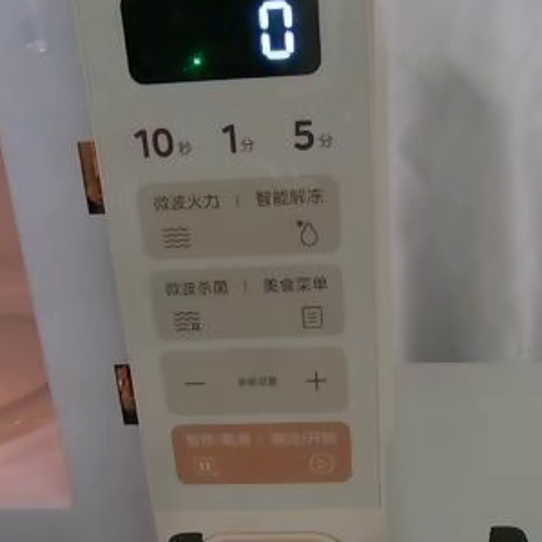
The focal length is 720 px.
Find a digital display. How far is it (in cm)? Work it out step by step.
Location: (218, 29)
Edge pixels: (125, 38), (317, 25)
Span in pixels = sqrt((317 - 125)**2 + (38 - 25)**2) = 192 px
True span ~ 5.2 cm
Depth = focal length * true span / span in pixels = 720 * 5.2 / 192 = 19.5 cm
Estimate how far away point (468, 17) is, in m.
0.500
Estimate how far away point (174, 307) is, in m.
0.219
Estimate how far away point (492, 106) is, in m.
0.519
